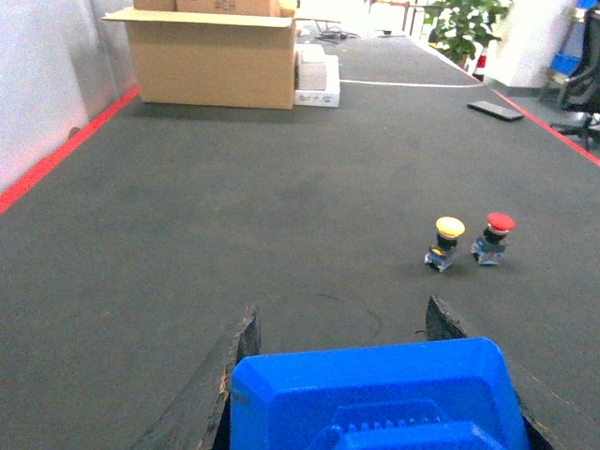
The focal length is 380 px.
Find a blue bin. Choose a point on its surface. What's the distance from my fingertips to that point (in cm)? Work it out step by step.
Where the fingertips would meet: pixel (341, 320), depth ≈ 10.0 cm
Blue bin: pixel (442, 394), depth ≈ 6.7 cm
Ahead = object depth − fingertip depth = 6.7 − 10.0 = -3.3 cm
Right of the fingertips ≈ 1.5 cm
Down from the fingertips ≈ 0.6 cm
Distance = √(ahead² + right² + down²) = √((-3.3)² + 1.5² + 0.6²) = 3.7 cm
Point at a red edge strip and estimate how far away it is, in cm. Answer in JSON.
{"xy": [17, 189], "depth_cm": 73.6}
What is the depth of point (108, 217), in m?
0.670
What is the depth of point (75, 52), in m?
0.961
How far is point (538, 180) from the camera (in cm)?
85.7
